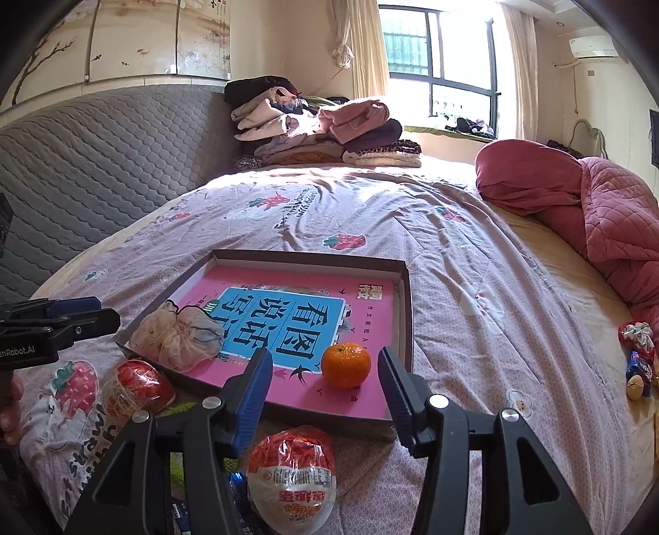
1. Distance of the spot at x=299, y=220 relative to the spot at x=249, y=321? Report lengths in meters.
0.296 meters
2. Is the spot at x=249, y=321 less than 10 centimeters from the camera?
no
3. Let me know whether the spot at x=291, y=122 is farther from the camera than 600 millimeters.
yes
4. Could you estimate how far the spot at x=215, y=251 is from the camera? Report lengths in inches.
15.1 inches
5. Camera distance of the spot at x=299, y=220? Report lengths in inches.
20.2 inches
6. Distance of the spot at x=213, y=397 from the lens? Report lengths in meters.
0.076 meters
